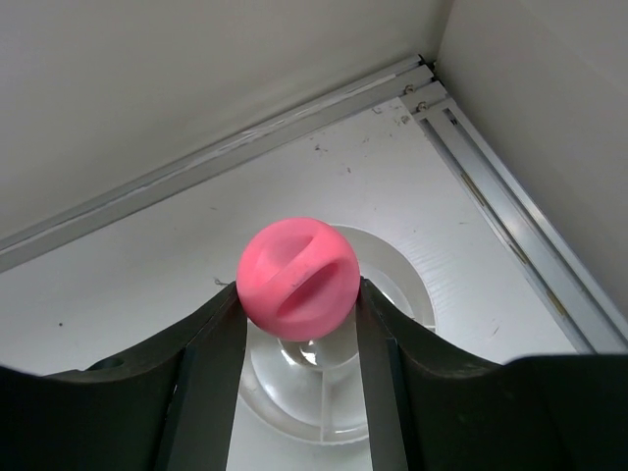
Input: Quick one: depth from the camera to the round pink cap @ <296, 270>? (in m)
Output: Roughly 0.13 metres.
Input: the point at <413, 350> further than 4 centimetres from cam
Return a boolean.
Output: true
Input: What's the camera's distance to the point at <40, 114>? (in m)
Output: Its depth is about 0.32 metres.
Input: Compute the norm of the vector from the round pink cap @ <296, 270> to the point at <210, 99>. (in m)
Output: approx 0.32 metres
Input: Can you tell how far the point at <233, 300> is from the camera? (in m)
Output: 0.12 metres, roughly.
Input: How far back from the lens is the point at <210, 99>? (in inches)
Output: I'd estimate 15 inches.
